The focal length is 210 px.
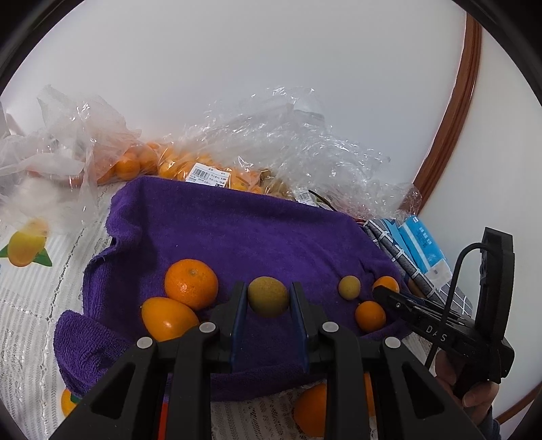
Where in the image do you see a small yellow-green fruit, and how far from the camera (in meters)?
[349, 287], 0.214 meters

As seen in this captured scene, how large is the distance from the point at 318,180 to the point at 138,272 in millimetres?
338

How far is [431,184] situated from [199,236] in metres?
0.719

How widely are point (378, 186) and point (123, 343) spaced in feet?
2.004

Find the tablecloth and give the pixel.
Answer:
(30, 291)

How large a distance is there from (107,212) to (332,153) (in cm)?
40.9

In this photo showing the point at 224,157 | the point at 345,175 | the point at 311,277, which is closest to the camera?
the point at 311,277

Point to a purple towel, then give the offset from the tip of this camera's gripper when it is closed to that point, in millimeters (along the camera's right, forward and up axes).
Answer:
(237,234), offset (-35, 111, 36)

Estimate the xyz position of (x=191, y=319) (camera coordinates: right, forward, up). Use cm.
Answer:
(-4.8, 11.7, -5.3)

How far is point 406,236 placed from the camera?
393 mm

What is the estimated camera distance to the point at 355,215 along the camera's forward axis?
0.384 m

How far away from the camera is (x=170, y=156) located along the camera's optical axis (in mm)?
277

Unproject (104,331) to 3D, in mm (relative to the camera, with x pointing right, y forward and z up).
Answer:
(-84, 74, -50)

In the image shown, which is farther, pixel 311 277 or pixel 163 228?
pixel 311 277

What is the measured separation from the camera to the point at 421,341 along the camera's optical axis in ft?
0.690

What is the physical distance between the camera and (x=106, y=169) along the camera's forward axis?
181 mm

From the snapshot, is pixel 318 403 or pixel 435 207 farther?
pixel 435 207

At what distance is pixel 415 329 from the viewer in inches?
4.89

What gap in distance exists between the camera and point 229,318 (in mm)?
85

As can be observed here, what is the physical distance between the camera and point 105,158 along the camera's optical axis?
0.183 m
